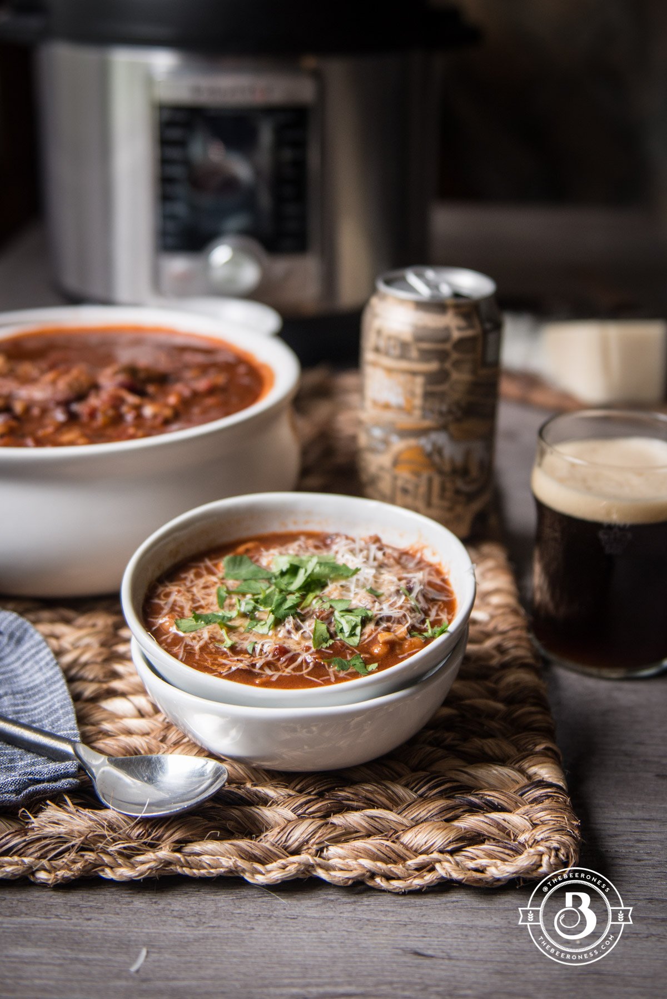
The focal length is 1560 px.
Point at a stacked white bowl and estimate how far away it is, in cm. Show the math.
Location: (319, 708)
Opposite edges: (127, 622), (460, 657)
Size in pixels = √((460 − 127)² + (657 − 622)²) = 335 px
Physical size ≈ 13.1 cm
Depth = focal length × physical size ÷ size in pixels = 1560 × 13.1 ÷ 335 = 61.0 cm
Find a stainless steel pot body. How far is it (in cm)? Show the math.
Location: (200, 125)
Opposite edges: (44, 170), (431, 179)
Size in pixels = √((431 − 44)² + (179 − 170)²) = 387 px
Physical size ≈ 23.9 cm
Depth = focal length × physical size ÷ size in pixels = 1560 × 23.9 ÷ 387 = 96.3 cm
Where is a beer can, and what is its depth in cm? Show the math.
Location: (431, 393)
Opposite edges: (431, 266), (431, 517)
Size in pixels = 517 − 266 = 251 px
Physical size ≈ 12.4 cm
Depth = focal length × physical size ÷ size in pixels = 1560 × 12.4 ÷ 251 = 77.1 cm
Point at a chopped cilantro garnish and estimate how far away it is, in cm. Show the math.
Location: (282, 597)
Opposite edges: (180, 618), (370, 613)
Size in pixels = √((370 − 180)² + (618 − 613)²) = 190 px
Physical size ≈ 7.9 cm
Depth = focal length × physical size ÷ size in pixels = 1560 × 7.9 ÷ 190 = 64.9 cm
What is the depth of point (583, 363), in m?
1.000
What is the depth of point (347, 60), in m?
0.939
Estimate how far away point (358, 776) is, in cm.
63.3
